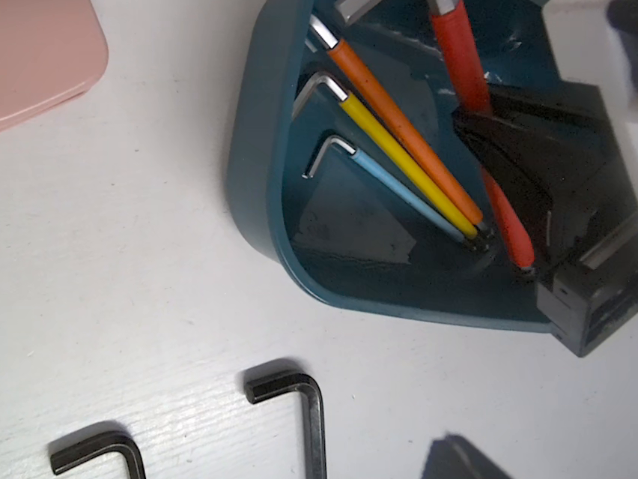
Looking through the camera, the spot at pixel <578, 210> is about 23.4cm away.
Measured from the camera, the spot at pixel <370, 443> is 35.7cm away.
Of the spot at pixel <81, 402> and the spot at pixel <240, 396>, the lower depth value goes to the spot at pixel <81, 402>.
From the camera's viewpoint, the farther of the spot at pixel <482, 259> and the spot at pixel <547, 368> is the spot at pixel <547, 368>.
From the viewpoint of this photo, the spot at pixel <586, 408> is 50.8cm away.
